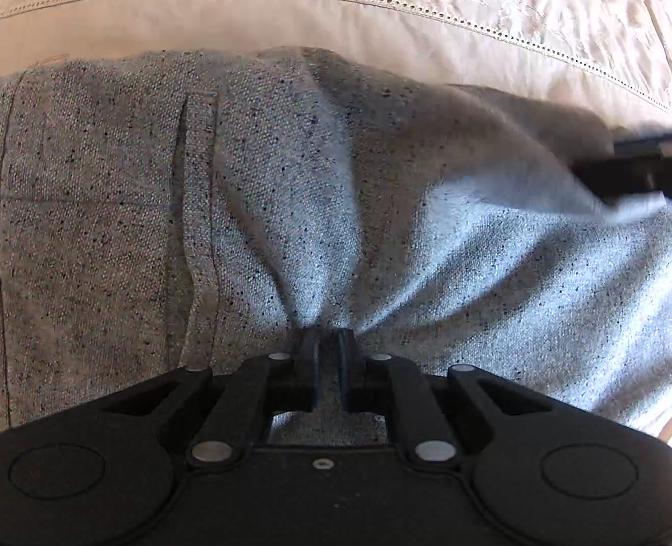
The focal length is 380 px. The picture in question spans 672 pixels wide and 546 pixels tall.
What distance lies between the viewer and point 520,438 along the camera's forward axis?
0.195 ft

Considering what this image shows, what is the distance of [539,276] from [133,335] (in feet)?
0.527

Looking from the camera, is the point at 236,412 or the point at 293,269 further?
the point at 293,269

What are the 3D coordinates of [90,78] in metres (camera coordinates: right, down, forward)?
(-0.085, -0.066, 0.097)

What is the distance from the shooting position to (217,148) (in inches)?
4.44

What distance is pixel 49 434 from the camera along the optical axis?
2.05 inches

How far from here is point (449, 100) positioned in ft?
0.404

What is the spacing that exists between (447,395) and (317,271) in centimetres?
6.1

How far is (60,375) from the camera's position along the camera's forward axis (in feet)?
0.332

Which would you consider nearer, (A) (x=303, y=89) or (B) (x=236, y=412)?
(B) (x=236, y=412)

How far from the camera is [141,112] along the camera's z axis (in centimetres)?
10.5

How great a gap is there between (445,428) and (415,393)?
0.56 inches

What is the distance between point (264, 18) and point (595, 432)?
20.0cm

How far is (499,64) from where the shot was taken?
0.171 m

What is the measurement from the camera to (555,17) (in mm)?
186

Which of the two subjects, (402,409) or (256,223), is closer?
(402,409)

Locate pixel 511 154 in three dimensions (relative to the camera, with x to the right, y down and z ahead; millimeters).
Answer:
(68, -45, 128)

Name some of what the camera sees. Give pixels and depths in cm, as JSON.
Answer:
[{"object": "grey speckled pants", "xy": [118, 224], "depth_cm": 10.7}]
